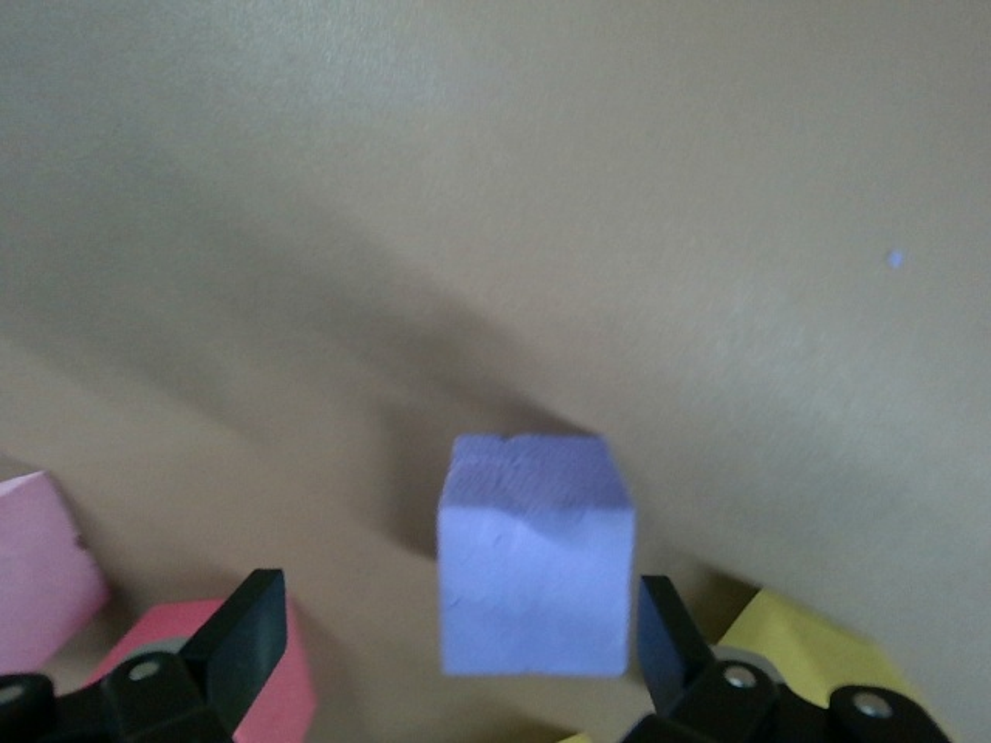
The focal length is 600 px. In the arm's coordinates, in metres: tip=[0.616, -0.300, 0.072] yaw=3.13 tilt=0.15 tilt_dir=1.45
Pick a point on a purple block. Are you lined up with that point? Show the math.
Purple block: pixel (534, 519)
Spot straight below the gripper: (466, 579)
Offset right in the picture ≈ 0.020 m
Offset up in the picture ≈ 0.019 m
Picture right, in the arm's axes = (cos(yaw), sin(yaw)) = (cos(3.13), sin(3.13)) = (-1.000, 0.012)
Picture up, in the arm's axes = (-sin(yaw), cos(yaw)) = (-0.012, -1.000)
Move = offset right × picture right + offset up × picture up = 0.020 × (-1.000, 0.012) + 0.019 × (-0.012, -1.000) = (-0.020, -0.019) m
New position = tip + move = (0.616, -0.300) + (-0.020, -0.019) = (0.596, -0.319) m
Length of the move = √((-0.020)² + (-0.019)²) = 0.028 m
Lined up (within 0.02 m)? 0.028 ≥ 0.02, so no
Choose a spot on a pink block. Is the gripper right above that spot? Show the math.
Pink block: pixel (53, 588)
Spot straight below the gripper: (466, 579)
Offset right in the picture ≈ -0.164 m
Offset up in the picture ≈ -0.031 m
Picture right, in the arm's axes = (cos(yaw), sin(yaw)) = (cos(3.13), sin(3.13)) = (-1.000, 0.012)
Picture up, in the arm's axes = (-sin(yaw), cos(yaw)) = (-0.012, -1.000)
Move = offset right × picture right + offset up × picture up = -0.164 × (-1.000, 0.012) + (-0.031) × (-0.012, -1.000) = (0.164, 0.029) m
New position = tip + move = (0.616, -0.300) + (0.164, 0.029) = (0.780, -0.271) m
Length of the move = √(0.164² + 0.029²) = 0.167 m
Lined up (within 0.02 m)? 0.167 ≥ 0.02, so no
